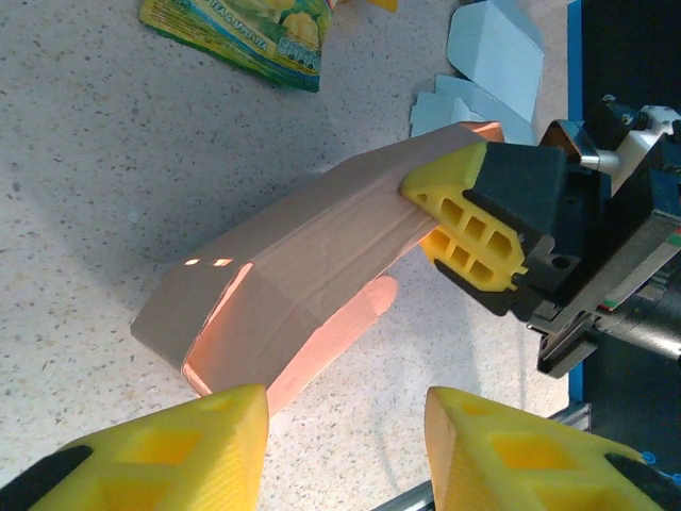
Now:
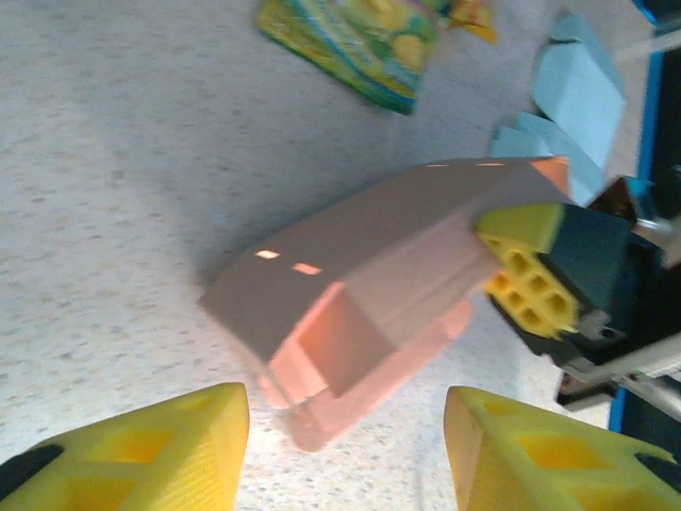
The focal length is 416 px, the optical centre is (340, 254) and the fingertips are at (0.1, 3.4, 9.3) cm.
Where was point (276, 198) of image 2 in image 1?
[191, 190]
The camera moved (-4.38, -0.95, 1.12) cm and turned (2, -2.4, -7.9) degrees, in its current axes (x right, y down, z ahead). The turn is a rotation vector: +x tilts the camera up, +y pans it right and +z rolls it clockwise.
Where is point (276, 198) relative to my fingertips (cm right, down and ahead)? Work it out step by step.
Same point in image 1: (191, 190)
Lens distortion: small
With the camera's turn undone = (191, 190) rotated by (-2, 2.4, 7.9) degrees = (220, 187)
Parallax in x = 220 - 276 = -56 px
Pixels from centre = 220 - 340 = -120 px
Depth = (focal length * move right - pixels from centre * move ahead) / parallax = (416 * (-4.38) - (-120) * 1.12) / (-56) = (-1822.08 - (-134.4)) / (-56) = -1687.68 / (-56) = 30.1 cm
Right of the camera = (x - centre x) * depth / focal length = (276 - 340) * 30.1 / 416 = -4.6 cm
Down from the camera = (y - centre y) * depth / focal length = (198 - 254) * 30.1 / 416 = -4.1 cm
Offset = (right, down, depth) - fingertips = (-4.6, -4.1, 30.1) - (0.1, 3.4, 9.3) = (-4.7, -7.5, 20.8) cm
Would closing now pinch that exact spot? no
